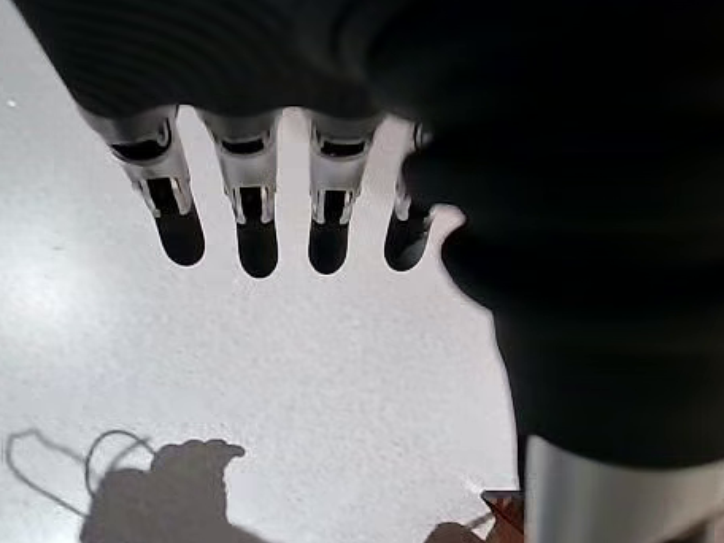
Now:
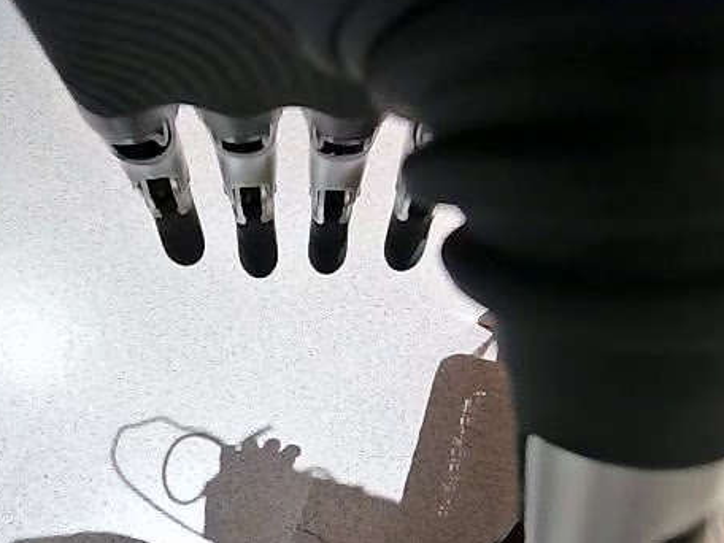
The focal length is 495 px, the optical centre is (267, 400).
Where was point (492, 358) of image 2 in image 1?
[483, 533]
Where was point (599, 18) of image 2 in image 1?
on the gripper
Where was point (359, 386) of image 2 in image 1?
[351, 519]
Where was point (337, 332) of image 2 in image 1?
[348, 457]
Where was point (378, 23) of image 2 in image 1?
on the gripper
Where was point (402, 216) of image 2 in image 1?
on the gripper
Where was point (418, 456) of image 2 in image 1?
out of view
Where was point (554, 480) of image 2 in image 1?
on the gripper
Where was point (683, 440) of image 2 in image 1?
on the gripper
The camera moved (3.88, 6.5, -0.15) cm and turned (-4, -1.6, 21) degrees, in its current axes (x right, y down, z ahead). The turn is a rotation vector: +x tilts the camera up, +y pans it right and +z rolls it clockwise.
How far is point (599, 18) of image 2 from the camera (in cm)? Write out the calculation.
In image 1: it moves with the camera, so can't triangulate
Depth by eye ≈ 4.3 cm
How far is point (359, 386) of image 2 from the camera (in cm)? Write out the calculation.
In image 1: (351, 519)
Lens distortion: small
With the camera's turn undone = (351, 519) rotated by (4, 1.6, -21) degrees = (395, 444)
Disparity in y = 444 - 386 = 58 px
Pixels from centre = 444 - 400 = 44 px
Depth = (focal length × move down - pixels from centre × move ahead) / disparity = (495 × 6.5 - 44 × (-0.15)) / 58 = (3217.5 - (-6.6)) / 58 = 3224.1 / 58 = 55.6 cm
